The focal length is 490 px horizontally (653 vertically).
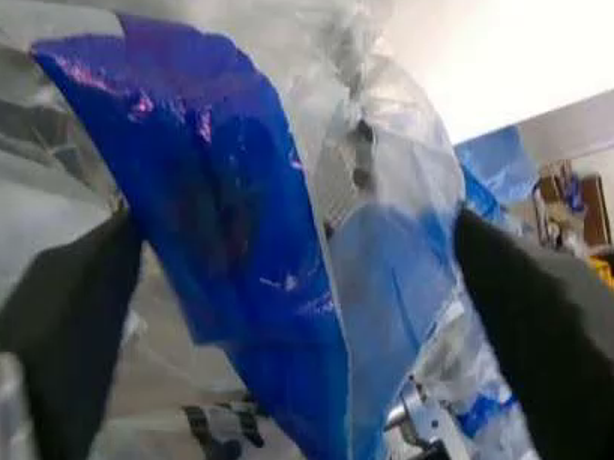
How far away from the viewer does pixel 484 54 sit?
600 millimetres

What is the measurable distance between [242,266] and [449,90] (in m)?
0.58

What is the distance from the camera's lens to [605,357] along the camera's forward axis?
0.09 metres

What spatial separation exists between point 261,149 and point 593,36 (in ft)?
1.94

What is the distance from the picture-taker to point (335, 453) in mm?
143

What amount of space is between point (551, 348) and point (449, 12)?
49.8 cm

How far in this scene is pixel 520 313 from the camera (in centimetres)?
11.2

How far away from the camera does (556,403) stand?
101 mm

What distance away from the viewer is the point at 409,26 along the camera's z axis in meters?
0.56

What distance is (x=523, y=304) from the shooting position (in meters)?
0.11

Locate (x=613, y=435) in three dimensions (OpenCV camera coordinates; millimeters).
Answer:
(52, 26, 89)

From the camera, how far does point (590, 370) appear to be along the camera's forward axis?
92mm

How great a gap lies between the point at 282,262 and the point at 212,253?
18 millimetres

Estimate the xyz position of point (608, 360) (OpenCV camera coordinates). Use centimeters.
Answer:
(5.2, 1.7, 8.9)

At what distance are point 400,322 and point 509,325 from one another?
0.05 meters

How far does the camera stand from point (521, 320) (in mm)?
111

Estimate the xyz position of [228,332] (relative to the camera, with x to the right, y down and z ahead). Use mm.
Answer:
(-21, 21, 132)
